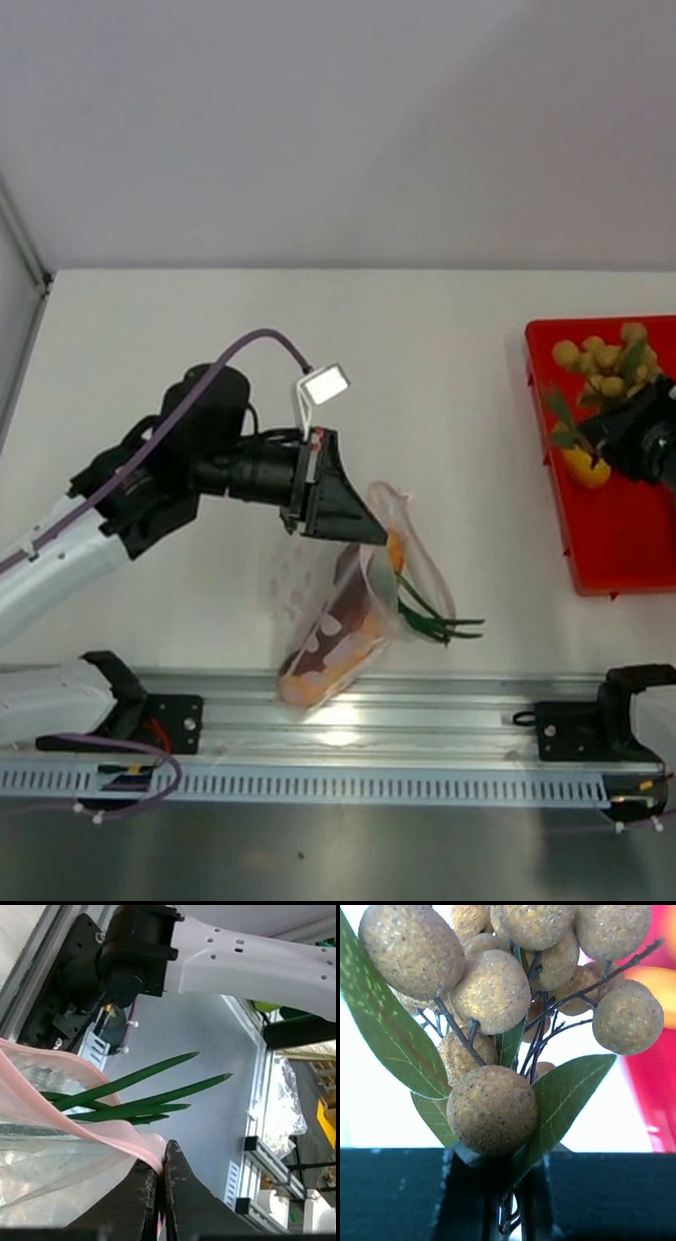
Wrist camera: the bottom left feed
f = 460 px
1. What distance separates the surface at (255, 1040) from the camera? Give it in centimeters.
Approx. 97.7 centimeters.
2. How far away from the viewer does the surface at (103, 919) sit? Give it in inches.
Approx. 24.4 inches.
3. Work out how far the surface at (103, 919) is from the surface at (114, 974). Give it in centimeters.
Approx. 20.8 centimeters.
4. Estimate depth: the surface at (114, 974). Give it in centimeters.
Approx. 44.7 centimeters.
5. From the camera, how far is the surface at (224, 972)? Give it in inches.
Approx. 17.1 inches.
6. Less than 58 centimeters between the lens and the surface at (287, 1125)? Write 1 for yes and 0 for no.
0
